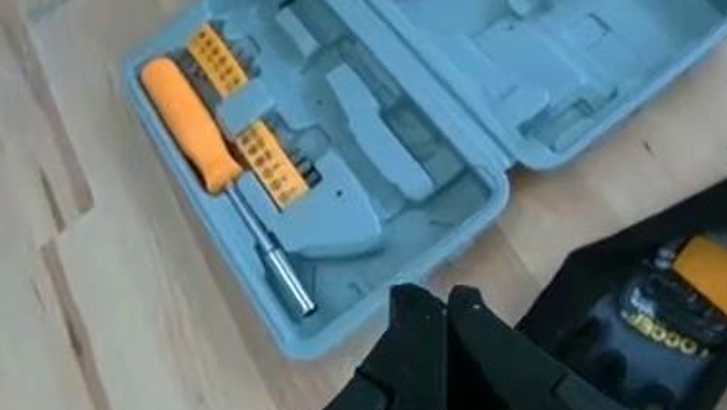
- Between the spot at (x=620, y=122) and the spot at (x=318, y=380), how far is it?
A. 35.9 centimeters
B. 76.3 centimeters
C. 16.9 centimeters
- C.
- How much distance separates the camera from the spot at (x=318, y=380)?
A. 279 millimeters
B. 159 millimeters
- A.
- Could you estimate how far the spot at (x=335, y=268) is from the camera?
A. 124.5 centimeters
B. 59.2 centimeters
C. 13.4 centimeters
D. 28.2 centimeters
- D.
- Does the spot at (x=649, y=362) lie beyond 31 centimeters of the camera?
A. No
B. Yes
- A.
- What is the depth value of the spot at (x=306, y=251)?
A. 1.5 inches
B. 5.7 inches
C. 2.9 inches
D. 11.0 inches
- D.
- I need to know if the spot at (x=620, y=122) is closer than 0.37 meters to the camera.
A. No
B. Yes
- B.
